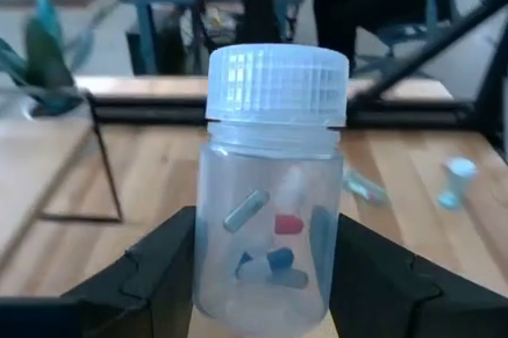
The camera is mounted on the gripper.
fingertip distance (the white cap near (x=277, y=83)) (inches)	1.8
